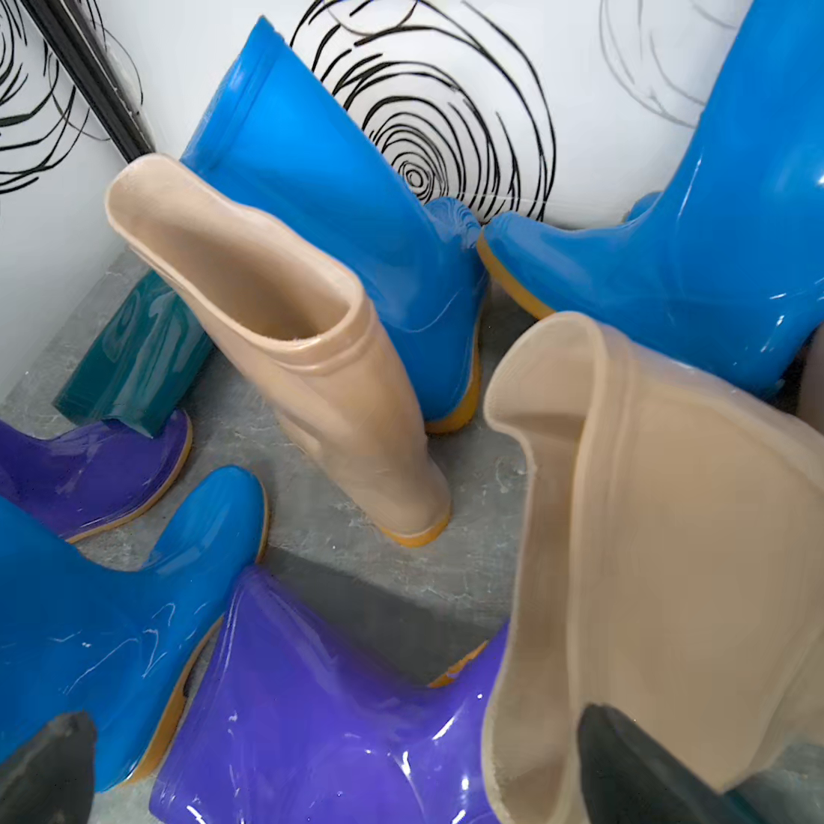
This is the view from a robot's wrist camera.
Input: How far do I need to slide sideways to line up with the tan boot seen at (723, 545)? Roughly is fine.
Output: Right: 5 inches
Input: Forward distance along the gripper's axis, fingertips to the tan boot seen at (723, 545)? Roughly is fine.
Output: 3 inches
